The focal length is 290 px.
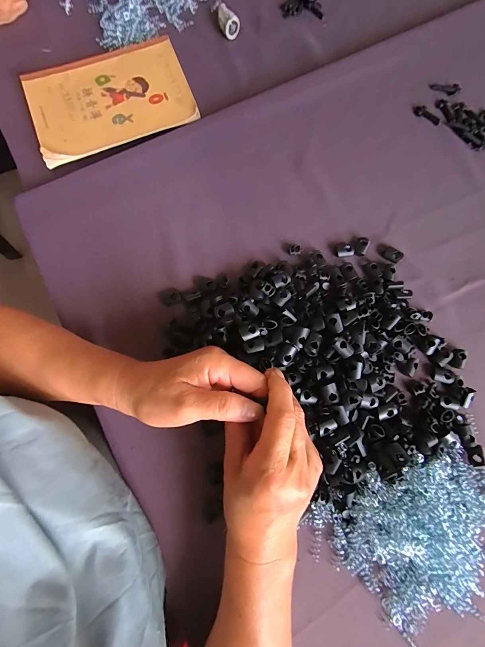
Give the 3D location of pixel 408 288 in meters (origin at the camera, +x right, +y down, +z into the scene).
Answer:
(0.187, -0.039, 0.329)

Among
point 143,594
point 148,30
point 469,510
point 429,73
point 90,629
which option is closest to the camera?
point 90,629

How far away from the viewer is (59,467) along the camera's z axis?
0.213m

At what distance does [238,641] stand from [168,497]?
4.78 inches

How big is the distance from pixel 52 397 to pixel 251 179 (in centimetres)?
32.2

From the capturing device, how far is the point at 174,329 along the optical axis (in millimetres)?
315

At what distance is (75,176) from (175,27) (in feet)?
0.979

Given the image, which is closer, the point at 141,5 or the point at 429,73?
the point at 429,73

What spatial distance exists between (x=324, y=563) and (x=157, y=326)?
0.287 m

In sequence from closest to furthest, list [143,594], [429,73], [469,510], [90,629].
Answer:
[90,629] → [143,594] → [469,510] → [429,73]

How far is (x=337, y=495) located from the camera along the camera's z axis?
276 mm

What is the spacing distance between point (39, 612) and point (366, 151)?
0.521m

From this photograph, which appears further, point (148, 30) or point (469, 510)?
point (148, 30)

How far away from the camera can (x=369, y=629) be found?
26.8cm

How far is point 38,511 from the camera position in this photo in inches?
7.61

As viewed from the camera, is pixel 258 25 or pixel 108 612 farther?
pixel 258 25

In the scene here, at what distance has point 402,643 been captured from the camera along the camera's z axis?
0.873 ft

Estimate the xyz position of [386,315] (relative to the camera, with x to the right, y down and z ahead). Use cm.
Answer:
(15.3, -0.8, 31.1)

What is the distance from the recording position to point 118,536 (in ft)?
0.715

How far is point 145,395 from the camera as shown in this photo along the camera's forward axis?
0.718 ft

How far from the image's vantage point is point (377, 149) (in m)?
0.375

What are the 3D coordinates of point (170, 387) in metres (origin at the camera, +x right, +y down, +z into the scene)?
(-0.053, 0.047, 0.214)

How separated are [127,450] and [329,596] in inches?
9.37
